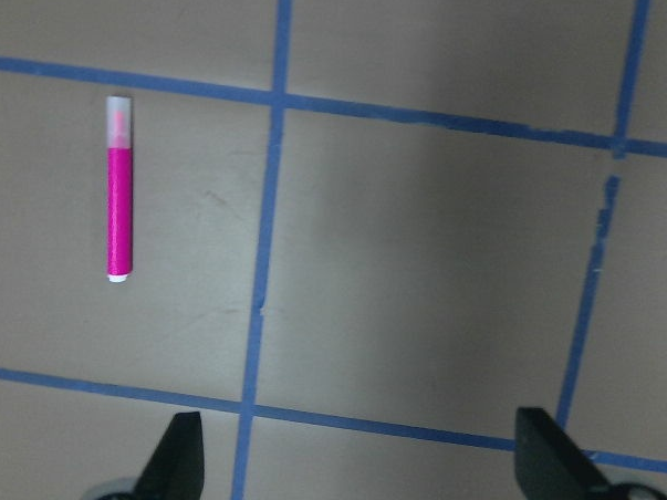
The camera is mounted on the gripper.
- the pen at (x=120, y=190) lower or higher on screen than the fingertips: higher
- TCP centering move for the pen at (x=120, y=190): 15 cm left; 7 cm up
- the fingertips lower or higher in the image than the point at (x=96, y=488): higher
